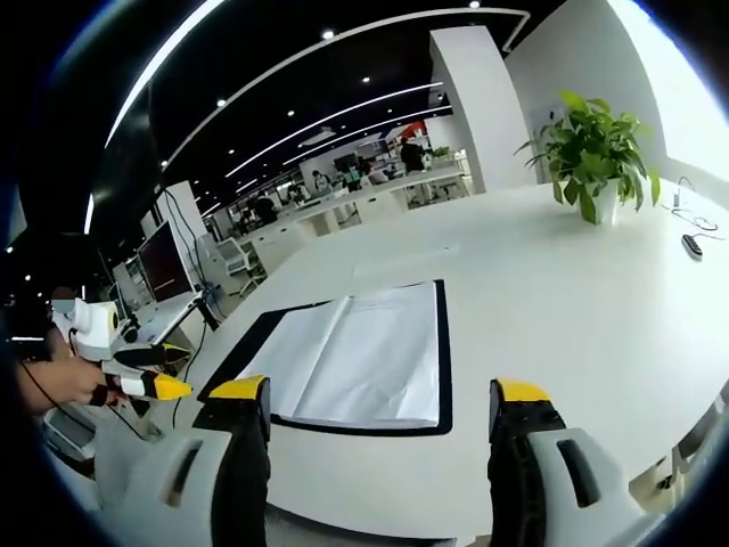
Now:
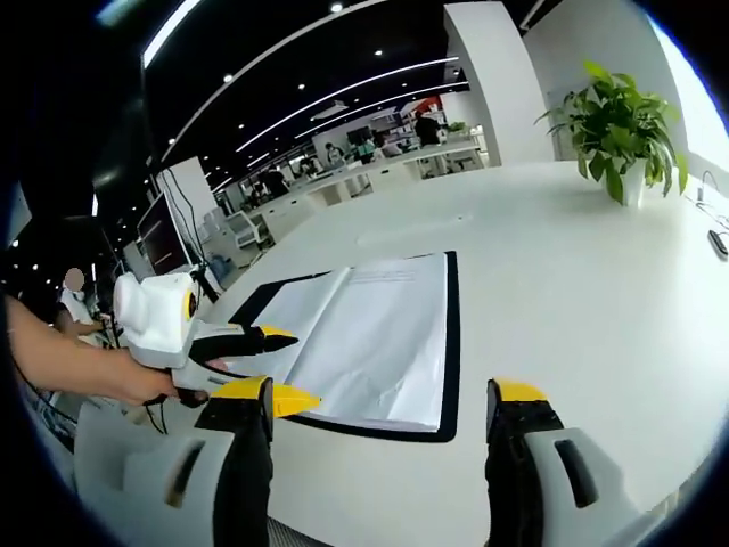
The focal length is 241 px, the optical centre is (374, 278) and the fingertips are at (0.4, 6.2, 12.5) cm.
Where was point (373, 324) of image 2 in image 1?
[375, 345]
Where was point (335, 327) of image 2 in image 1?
[342, 350]
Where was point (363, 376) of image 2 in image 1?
[372, 387]
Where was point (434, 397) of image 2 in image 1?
[433, 399]
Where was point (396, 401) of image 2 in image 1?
[402, 404]
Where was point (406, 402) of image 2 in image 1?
[410, 404]
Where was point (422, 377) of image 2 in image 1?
[421, 384]
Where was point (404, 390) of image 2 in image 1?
[408, 395]
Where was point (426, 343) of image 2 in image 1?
[422, 359]
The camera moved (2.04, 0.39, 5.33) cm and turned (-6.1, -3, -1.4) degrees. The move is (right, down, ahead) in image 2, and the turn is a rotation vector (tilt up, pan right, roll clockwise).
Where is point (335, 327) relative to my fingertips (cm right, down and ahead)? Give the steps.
Same point in image 1: (342, 350)
Lens distortion: small
Without the rotation = (342, 350) rotated by (6.1, 3, 1.4) degrees = (354, 322)
Parallax in x = 354 − 335 = 19 px
Pixels from centre = 354 − 374 = -20 px
Depth = (focal length × move right − pixels from centre × move ahead) / parallax = (241 × 2.04 − (-20) × 5.33) / 19 = (491.64 − (-106.6)) / 19 = 598.24 / 19 = 31.5 cm
Right of the camera = (x − centre x) × depth / focal length = (335 − 374) × 31.5 / 241 = -5.1 cm
Down from the camera = (y − centre y) × depth / focal length = (327 − 278) × 31.5 / 241 = 6.4 cm
From the fingertips = (right, down, depth) − fingertips = (-5.1, 6.4, 31.5) − (0.4, 6.2, 12.5) = (-5.5, 0.2, 19.0) cm
Would closing now pinch that exact spot? no
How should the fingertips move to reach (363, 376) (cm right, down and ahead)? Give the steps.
Same point in image 1: (372, 387)
Lens distortion: small
Without the rotation = (372, 387) rotated by (6.1, 3, 1.4) degrees = (382, 358)
Parallax in x = 382 − 363 = 19 px
Pixels from centre = 382 − 374 = 8 px
Depth = (focal length × move right − pixels from centre × move ahead) / parallax = (241 × 2.04 − 8 × 5.33) / 19 = (491.64 − 42.64) / 19 = 449 / 19 = 23.6 cm
Right of the camera ≈ -1.1 cm
Down from the camera ≈ 10.2 cm
From the fingertips = (right, down, depth) − fingertips = (-1.1, 10.2, 23.6) − (0.4, 6.2, 12.5) = (-1.5, 4.0, 11.1) cm
Would closing now pinch that exact spot? no
